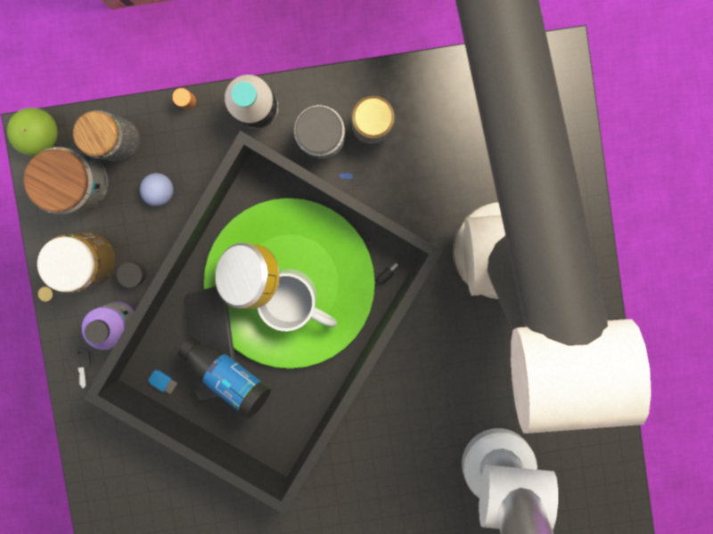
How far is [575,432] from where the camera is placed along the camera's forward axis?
1418mm

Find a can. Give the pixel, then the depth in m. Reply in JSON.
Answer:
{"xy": [247, 276], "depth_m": 1.280}

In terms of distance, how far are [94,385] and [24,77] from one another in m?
1.234

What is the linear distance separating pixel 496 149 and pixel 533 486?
47.6 cm

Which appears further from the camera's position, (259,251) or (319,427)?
(319,427)

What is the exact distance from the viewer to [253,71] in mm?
2291

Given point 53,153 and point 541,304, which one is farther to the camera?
point 53,153

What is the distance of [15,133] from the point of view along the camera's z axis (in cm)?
132.9

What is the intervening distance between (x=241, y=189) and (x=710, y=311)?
4.530 ft

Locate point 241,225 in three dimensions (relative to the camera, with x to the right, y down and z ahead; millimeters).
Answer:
(-159, -57, 1379)

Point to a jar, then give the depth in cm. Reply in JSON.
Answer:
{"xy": [76, 262], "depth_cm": 127.8}

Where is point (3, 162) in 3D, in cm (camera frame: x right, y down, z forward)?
(-81.3, -24.1, 230.0)

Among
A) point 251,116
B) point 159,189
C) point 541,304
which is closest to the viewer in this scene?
point 541,304

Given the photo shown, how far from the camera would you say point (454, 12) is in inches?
89.97

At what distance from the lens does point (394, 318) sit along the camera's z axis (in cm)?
128.5

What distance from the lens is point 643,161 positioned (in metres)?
2.310

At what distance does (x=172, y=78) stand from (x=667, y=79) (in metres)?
1.137

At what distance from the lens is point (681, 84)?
2.299 meters

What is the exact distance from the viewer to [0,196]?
2.305 m
